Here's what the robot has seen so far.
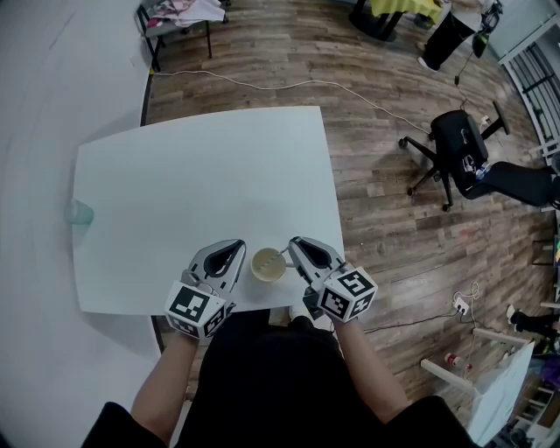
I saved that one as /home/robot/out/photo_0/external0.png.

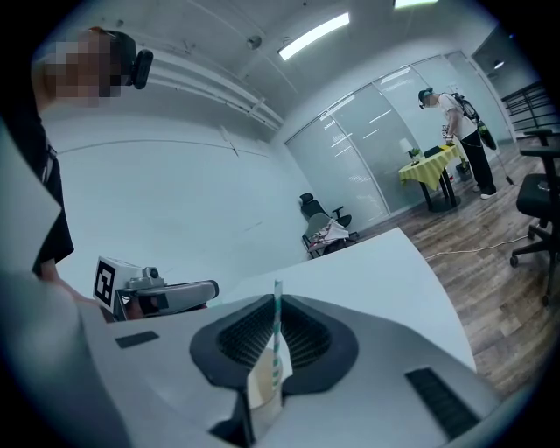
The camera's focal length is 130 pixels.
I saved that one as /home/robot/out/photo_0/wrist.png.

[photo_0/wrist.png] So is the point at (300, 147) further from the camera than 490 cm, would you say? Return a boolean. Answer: false
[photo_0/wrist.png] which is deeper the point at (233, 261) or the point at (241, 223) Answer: Between the point at (233, 261) and the point at (241, 223), the more distant from the lens is the point at (241, 223).
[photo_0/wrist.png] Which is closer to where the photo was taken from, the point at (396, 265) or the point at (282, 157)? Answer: Of the point at (396, 265) and the point at (282, 157), the lower depth value goes to the point at (396, 265).
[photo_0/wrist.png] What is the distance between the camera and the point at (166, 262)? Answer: The point at (166, 262) lies at roughly 60.5 cm from the camera.
